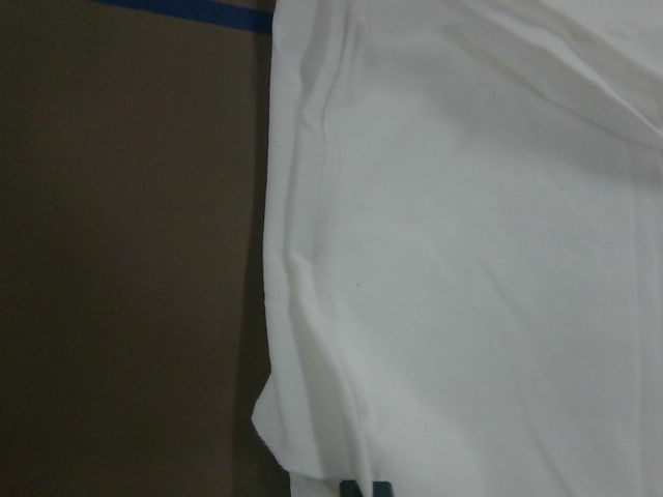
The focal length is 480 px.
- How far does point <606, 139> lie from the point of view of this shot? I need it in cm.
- about 22.8 cm
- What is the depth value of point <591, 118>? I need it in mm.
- about 229 mm
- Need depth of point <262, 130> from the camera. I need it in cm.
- about 19.7 cm
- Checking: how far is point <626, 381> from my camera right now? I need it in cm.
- about 21.6 cm
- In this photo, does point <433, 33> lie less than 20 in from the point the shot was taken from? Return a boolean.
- true
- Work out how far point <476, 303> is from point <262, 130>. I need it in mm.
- about 115 mm
